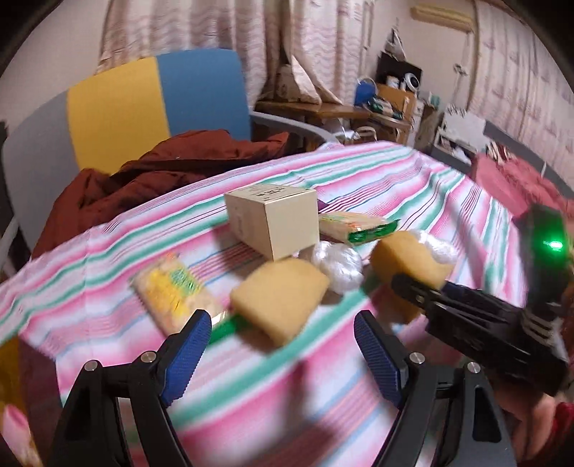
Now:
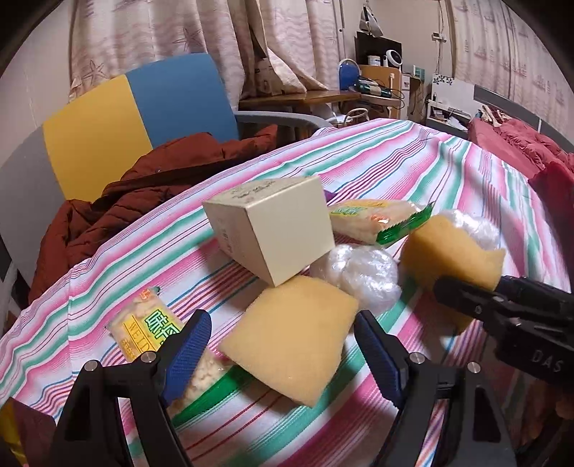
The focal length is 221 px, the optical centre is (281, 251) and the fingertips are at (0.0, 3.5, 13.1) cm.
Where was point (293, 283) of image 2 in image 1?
[287, 261]
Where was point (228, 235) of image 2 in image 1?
[242, 221]
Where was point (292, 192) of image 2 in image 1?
[295, 199]
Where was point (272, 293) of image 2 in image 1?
[271, 266]
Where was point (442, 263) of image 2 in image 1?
[398, 264]
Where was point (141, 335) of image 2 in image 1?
[164, 286]
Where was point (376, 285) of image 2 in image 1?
[345, 270]
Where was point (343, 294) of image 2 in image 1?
[320, 274]
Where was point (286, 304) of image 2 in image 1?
[279, 275]
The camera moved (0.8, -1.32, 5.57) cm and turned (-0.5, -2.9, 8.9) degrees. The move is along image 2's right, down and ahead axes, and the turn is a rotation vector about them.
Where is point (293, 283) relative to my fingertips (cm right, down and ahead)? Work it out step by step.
Match in image 1: (287, 261)
Lens distortion: small
With the camera's turn undone = (287, 261) rotated by (0.5, 2.9, -8.9) degrees = (300, 257)
Parallax in y = 257 − 283 = -26 px
Pixels from centre = 257 − 251 = 6 px
Depth = (focal length × move down − pixels from centre × move ahead) ÷ parallax = (221 × (-1.32) − 6 × 5.57) ÷ (-26) = (-291.72 − 33.42) ÷ (-26) = -325.14 ÷ (-26) = 12.5 cm
Right of the camera = (x − centre x) × depth ÷ focal length = (293 − 281) × 12.5 ÷ 221 = 0.7 cm
Down from the camera = (y − centre y) × depth ÷ focal length = (283 − 251) × 12.5 ÷ 221 = 1.8 cm
Offset = (right, down, depth) − fingertips = (0.7, 1.8, 12.5) − (0.0, 3.5, 13.1) = (0.7, -1.7, -0.6) cm
Between the fingers? maybe
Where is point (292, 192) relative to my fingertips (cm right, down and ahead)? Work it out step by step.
Match in image 1: (295, 199)
Lens distortion: small
With the camera's turn undone = (295, 199) rotated by (0.5, 2.9, -8.9) degrees = (298, 194)
Parallax in x = 298 − 292 = 6 px, too small to triangulate
Depth ≈ 11.5 cm
Right of the camera = (x − centre x) × depth ÷ focal length = (292 − 281) × 11.5 ÷ 221 = 0.6 cm
Down from the camera = (y − centre y) × depth ÷ focal length = (192 − 251) × 11.5 ÷ 221 = -3.1 cm
Offset = (right, down, depth) − fingertips = (0.6, -3.1, 11.5) − (0.0, 3.5, 13.1) = (0.6, -6.6, -1.6) cm
Between the fingers? no
